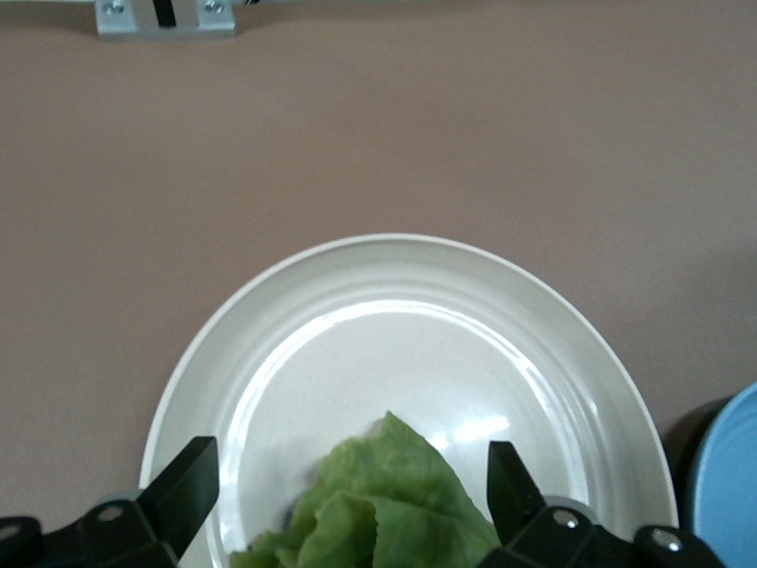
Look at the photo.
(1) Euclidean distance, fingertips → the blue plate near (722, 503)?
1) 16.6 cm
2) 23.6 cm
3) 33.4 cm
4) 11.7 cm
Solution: 1) 16.6 cm
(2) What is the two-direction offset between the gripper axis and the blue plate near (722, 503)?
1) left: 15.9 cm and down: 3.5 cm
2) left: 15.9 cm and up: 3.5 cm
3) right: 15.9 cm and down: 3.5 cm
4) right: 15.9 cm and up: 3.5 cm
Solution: 3) right: 15.9 cm and down: 3.5 cm
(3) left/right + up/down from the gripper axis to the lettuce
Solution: Right: 1.1 cm and down: 0.8 cm
